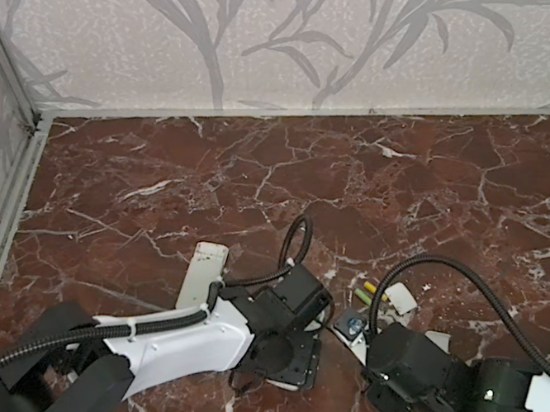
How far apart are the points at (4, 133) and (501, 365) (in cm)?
102.9
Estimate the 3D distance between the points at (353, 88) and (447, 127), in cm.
20.7
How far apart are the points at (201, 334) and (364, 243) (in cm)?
52.9
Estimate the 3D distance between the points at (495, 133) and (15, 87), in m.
0.96
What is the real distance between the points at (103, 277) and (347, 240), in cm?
41.7
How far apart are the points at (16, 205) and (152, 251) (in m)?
0.30
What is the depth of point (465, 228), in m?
1.07
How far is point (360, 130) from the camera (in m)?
1.22
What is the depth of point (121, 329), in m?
0.51
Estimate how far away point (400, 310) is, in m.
0.97
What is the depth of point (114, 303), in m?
0.99
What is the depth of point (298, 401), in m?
0.88
